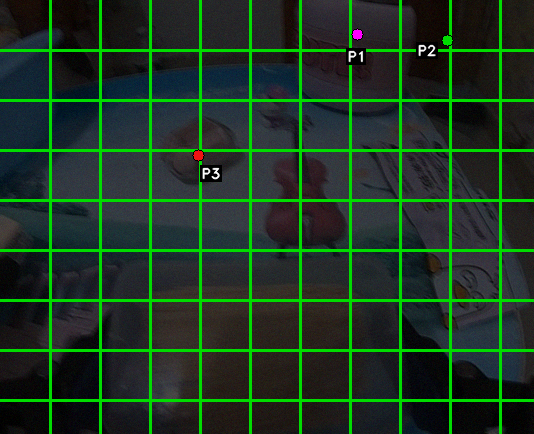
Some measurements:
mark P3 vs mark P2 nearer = mark P3
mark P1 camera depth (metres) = 0.194
